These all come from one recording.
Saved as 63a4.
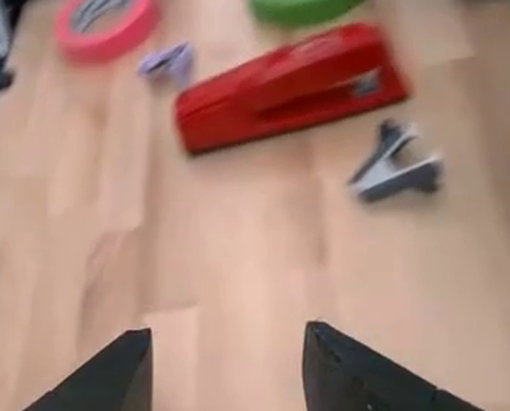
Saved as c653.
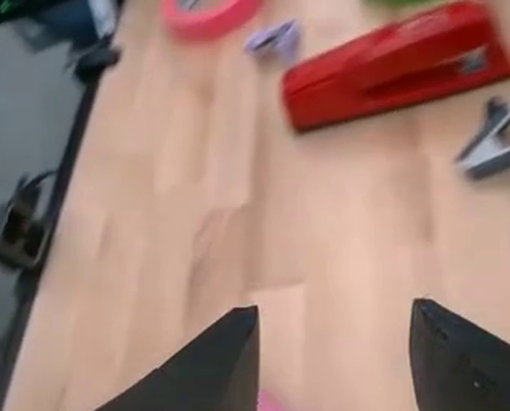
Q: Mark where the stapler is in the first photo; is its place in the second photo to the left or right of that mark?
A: right
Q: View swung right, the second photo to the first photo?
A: yes
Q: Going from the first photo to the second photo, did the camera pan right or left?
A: left
